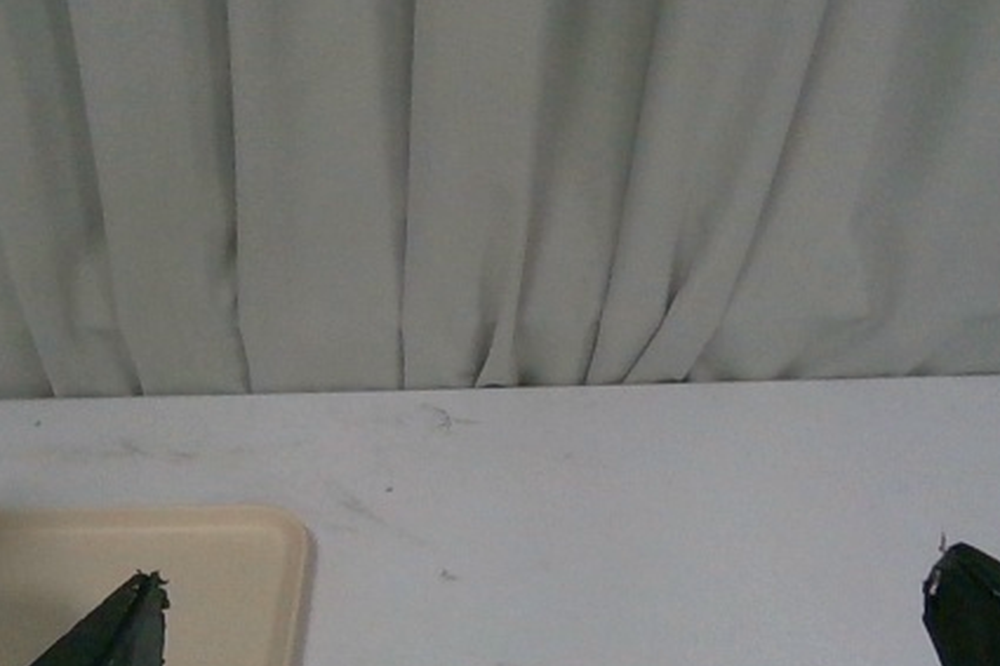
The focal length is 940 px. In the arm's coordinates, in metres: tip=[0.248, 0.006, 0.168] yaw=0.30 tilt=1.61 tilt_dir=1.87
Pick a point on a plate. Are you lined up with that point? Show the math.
Plate: pixel (234, 605)
Going straight down, the gripper lands: below the image
Gap right in the image: about -0.110 m
Gap up in the image: about 0.267 m
Image right, in the arm's axes = (cos(yaw), sin(yaw)) = (cos(0.30), sin(0.30)) = (0.955, 0.296)
Image up, in the arm's axes = (-sin(yaw), cos(yaw)) = (-0.296, 0.955)
Move = gap right * image right + gap up * image up = -0.110 * (0.955, 0.296) + 0.267 * (-0.296, 0.955) = (-0.184, 0.222) m
Goal = tip + move = (0.248, 0.006) + (-0.184, 0.222) = (0.064, 0.228) m
Length of the move = sqrt((-0.184)^2 + 0.222^2) = 0.288 m
Lined up (within 0.02 m)? 0.288 >= 0.02, so no
